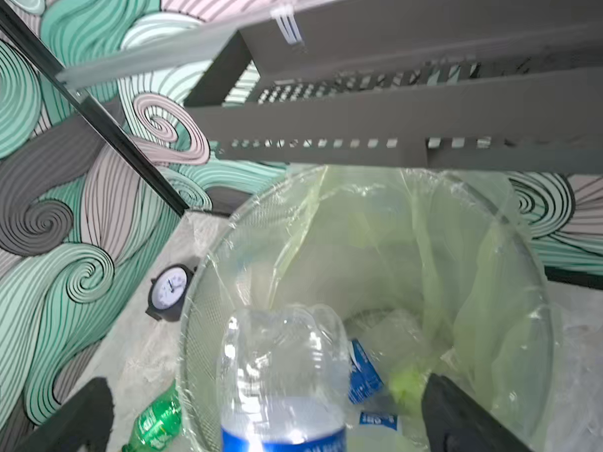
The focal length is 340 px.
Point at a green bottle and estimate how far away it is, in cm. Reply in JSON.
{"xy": [158, 425], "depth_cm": 50.3}
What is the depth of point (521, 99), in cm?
15.7
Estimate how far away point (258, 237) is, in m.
0.34
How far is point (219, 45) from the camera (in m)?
0.40
